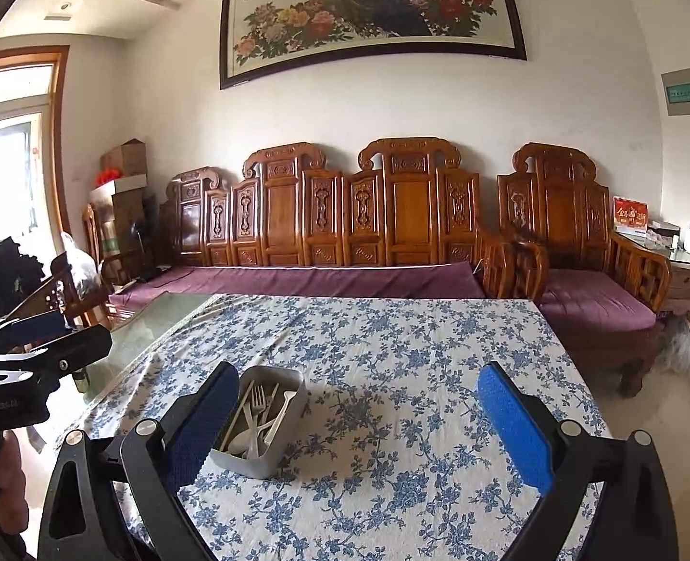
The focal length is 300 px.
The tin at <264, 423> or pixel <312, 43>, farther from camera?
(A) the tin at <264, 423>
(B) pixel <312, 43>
(B)
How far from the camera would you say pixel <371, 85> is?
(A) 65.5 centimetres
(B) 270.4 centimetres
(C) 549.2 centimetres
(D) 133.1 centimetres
(D)
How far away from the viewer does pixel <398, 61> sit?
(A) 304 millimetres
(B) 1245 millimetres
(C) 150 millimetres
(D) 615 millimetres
(B)
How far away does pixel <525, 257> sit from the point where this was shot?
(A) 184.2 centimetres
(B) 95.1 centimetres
(B)
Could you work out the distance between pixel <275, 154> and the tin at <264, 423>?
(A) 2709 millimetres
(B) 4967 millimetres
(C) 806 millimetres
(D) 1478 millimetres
(D)
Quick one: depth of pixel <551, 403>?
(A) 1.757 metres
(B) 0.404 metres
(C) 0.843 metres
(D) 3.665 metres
(B)
